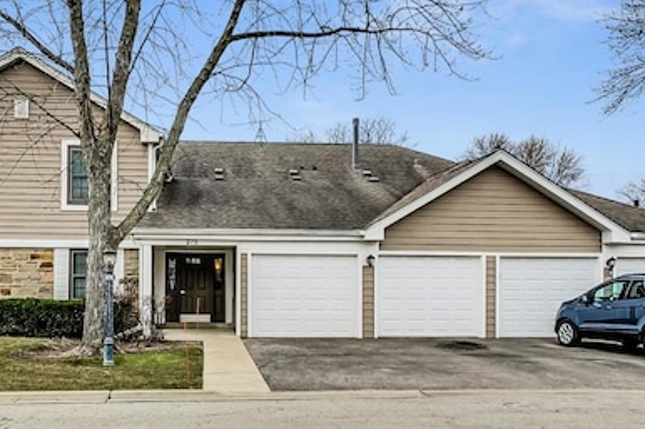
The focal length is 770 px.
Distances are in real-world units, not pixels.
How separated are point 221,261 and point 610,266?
988 centimetres

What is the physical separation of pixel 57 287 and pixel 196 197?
13.3 feet

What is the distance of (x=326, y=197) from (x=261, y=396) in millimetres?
10149

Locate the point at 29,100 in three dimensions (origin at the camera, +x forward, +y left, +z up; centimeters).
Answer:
(1872, 732, 283)

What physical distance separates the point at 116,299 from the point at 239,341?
130 inches

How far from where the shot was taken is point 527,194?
62.4 feet

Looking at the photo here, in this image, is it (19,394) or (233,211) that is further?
(233,211)

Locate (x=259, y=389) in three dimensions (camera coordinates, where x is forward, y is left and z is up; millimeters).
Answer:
(11190, 907, -2510)

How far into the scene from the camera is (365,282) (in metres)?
18.4

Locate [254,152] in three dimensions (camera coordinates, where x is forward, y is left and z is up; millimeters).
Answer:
(23483, 2088, 1907)

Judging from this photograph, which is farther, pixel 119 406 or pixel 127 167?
pixel 127 167

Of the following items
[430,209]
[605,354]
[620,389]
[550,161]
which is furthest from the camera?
[550,161]

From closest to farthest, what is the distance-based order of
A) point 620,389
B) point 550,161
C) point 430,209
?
point 620,389 < point 430,209 < point 550,161

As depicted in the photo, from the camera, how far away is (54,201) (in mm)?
18794

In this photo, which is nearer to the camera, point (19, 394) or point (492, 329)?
point (19, 394)

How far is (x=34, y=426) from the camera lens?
8669mm

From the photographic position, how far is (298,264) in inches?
719

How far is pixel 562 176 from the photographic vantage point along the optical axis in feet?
193

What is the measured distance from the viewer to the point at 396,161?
24.3 meters

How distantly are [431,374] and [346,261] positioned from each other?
6018mm

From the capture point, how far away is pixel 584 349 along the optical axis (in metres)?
16.4

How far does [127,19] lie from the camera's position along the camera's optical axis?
47.2 ft

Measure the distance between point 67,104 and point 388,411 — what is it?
1282 cm
